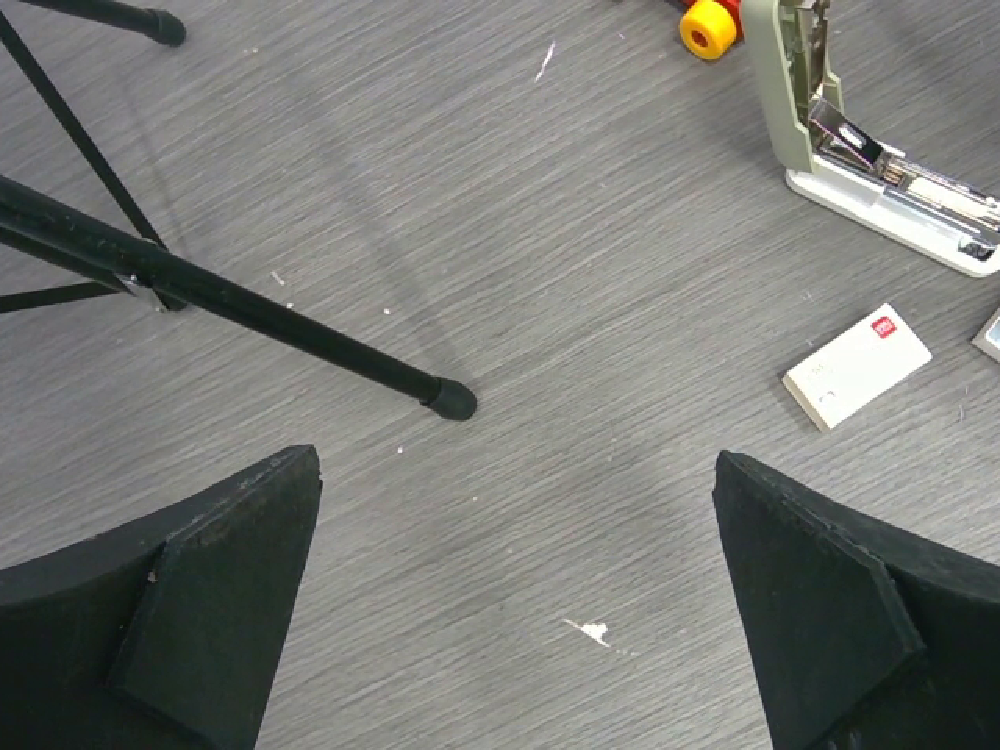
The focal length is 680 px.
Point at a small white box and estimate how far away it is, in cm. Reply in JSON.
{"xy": [874, 355], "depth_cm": 29.4}
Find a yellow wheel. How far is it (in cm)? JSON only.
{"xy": [708, 30], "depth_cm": 32.8}
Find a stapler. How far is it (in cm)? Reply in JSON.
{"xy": [846, 171], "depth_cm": 29.8}
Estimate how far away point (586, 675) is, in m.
0.307
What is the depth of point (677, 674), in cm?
30.0
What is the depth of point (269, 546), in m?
0.119
